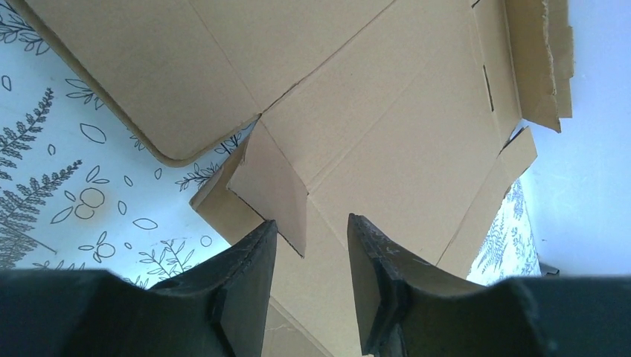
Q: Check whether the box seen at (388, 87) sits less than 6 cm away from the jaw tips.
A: no
